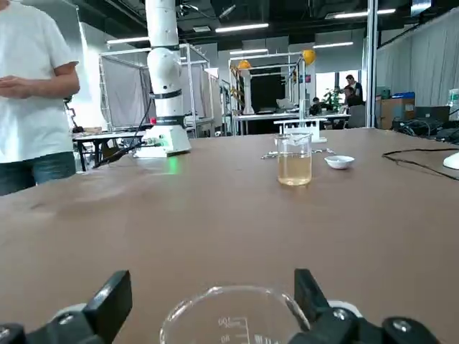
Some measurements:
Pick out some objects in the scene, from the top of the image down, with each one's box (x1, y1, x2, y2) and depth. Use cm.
1. black cable: [93, 98, 153, 169], 112.5 cm
2. black cable: [382, 148, 459, 181], 80.0 cm
3. small white bowl: [325, 156, 355, 170], 66.0 cm

